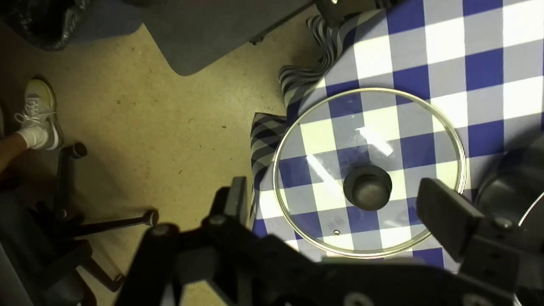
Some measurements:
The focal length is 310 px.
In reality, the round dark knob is 2.2 inches wide.
